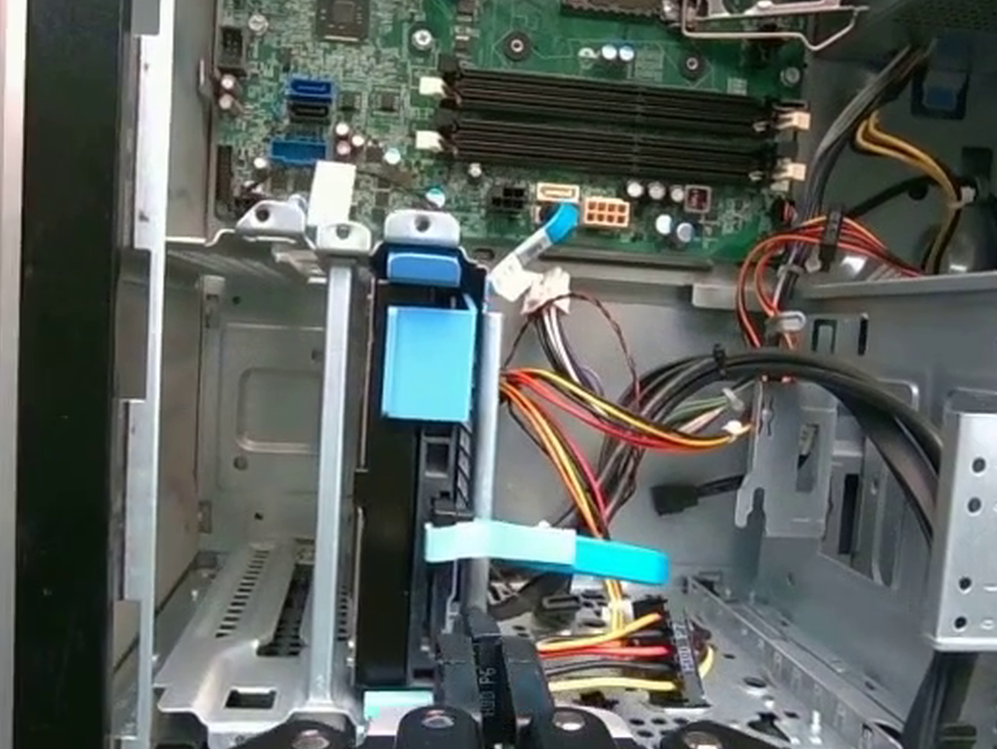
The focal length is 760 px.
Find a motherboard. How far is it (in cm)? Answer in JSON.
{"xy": [482, 54], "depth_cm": 30.9}
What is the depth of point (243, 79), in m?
0.30
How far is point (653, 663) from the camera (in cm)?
17.0
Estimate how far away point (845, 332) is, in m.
0.29
